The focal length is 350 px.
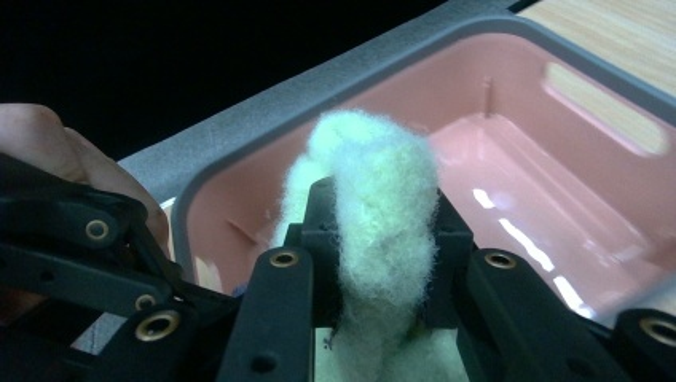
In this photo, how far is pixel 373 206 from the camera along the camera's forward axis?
71mm

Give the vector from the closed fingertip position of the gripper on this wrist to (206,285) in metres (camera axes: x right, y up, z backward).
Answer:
(-0.093, -0.055, -0.109)

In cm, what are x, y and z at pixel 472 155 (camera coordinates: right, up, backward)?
(11.0, 2.9, -28.2)

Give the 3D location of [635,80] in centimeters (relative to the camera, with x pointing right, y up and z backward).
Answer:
(15.3, 5.7, -17.7)

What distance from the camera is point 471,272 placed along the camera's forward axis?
0.070 meters

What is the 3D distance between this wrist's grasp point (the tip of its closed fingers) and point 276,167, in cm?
16.3

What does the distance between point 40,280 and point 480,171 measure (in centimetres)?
26.9

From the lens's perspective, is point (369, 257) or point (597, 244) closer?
point (369, 257)

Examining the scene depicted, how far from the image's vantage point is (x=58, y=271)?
0.239 ft

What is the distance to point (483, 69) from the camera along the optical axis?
0.262m

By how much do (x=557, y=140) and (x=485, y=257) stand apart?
223mm

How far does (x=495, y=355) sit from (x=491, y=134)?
25.7 cm

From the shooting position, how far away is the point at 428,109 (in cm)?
27.8

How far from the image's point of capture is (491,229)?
246 mm

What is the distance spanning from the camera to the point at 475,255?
0.235 feet

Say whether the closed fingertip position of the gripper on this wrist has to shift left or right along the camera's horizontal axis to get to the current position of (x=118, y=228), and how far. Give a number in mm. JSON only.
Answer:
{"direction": "left", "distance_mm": 61}

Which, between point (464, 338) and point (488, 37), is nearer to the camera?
point (464, 338)

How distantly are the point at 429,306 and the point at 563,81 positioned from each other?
0.209 metres

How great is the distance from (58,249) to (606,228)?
0.922ft

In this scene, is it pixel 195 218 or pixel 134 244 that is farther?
pixel 195 218

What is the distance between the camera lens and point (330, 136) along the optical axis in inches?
3.48

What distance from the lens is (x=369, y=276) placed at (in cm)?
7.3

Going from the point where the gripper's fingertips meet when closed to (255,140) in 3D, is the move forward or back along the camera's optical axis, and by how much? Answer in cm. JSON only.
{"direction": "forward", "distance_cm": 13.1}

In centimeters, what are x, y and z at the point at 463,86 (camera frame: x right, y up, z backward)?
(10.0, 8.3, -27.4)

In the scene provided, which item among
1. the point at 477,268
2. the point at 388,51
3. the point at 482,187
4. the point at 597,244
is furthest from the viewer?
the point at 388,51

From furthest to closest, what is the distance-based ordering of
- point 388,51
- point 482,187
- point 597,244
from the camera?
point 388,51 → point 482,187 → point 597,244

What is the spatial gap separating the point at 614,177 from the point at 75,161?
0.919 feet
